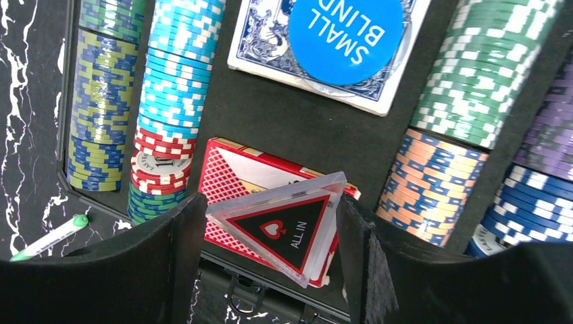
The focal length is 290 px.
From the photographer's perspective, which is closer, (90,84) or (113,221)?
(90,84)

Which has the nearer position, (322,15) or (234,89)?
(322,15)

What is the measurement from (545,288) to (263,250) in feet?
0.43

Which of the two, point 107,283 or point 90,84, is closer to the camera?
point 107,283

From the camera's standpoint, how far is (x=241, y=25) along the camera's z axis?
0.507 feet

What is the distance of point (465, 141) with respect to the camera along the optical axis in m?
0.14

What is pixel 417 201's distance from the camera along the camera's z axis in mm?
141

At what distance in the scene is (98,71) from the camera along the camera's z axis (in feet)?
0.57

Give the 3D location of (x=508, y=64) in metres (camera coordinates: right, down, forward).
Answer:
(0.092, -0.042, 0.121)

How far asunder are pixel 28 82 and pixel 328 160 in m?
0.30

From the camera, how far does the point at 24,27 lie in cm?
26.2

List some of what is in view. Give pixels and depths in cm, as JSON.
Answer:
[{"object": "case handle", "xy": [246, 297], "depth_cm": 23.2}, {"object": "red deck", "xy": [237, 172], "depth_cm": 17.0}, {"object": "green-tipped pen", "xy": [47, 236], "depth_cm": 30.2}, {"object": "blue deck", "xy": [257, 40], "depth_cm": 15.4}]

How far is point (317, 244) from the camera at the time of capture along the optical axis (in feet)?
0.51

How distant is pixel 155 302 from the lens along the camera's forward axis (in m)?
0.09

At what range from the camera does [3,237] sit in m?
0.33

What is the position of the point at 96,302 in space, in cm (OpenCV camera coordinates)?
(-3.9, 2.9, 6.0)

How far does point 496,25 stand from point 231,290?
235 millimetres

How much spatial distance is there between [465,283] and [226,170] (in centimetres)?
14.2
